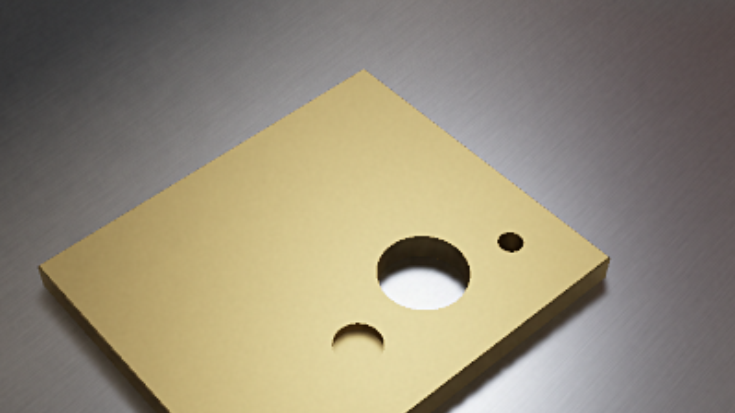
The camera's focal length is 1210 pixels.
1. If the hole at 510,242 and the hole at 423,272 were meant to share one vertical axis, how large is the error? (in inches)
1.2
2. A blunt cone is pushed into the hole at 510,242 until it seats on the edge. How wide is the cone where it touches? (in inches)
0.3
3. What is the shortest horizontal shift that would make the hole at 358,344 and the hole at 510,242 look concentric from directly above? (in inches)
2.5
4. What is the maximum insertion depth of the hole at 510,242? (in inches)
0.3
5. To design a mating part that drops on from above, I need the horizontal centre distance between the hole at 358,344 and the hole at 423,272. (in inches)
1.4
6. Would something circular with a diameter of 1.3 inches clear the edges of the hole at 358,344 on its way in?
Nope
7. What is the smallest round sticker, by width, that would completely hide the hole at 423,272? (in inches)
1.2
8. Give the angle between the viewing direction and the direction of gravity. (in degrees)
41
